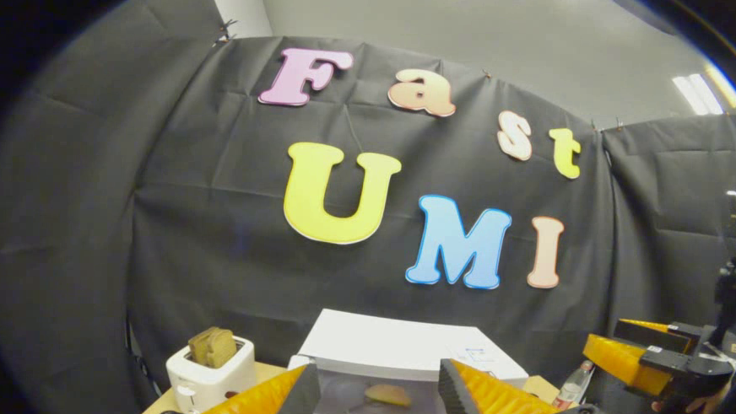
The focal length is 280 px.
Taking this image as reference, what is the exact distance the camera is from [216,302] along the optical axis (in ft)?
2.27

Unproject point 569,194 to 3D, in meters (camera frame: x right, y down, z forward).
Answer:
(0.899, -0.107, 0.975)

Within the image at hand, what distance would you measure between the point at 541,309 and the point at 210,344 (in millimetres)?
1106

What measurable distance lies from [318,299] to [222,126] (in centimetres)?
72.2

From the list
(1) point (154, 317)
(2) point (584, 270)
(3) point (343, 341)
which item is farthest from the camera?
(2) point (584, 270)

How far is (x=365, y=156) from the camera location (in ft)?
2.83

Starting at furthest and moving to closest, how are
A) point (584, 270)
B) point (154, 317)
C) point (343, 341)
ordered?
point (584, 270) > point (154, 317) > point (343, 341)

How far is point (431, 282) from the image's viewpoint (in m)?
0.84

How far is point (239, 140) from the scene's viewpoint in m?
0.79

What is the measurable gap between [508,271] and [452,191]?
400 millimetres

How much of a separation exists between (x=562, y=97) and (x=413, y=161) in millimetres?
1397

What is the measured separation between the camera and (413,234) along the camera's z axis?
2.797 feet

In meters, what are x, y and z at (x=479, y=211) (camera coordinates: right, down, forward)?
(0.395, 0.007, 0.903)

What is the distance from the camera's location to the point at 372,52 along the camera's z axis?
3.225ft

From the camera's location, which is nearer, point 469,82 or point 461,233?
point 461,233

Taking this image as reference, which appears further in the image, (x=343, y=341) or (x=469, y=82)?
(x=469, y=82)

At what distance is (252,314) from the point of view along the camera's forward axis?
0.71 metres

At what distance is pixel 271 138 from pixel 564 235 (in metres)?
1.21

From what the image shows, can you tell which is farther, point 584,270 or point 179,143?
point 584,270

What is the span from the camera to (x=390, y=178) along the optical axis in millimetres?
871

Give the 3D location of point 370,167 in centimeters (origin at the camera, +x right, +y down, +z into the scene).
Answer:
(0.9, -14.5, 85.7)

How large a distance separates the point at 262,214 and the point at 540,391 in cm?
112.1

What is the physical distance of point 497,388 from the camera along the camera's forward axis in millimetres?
87
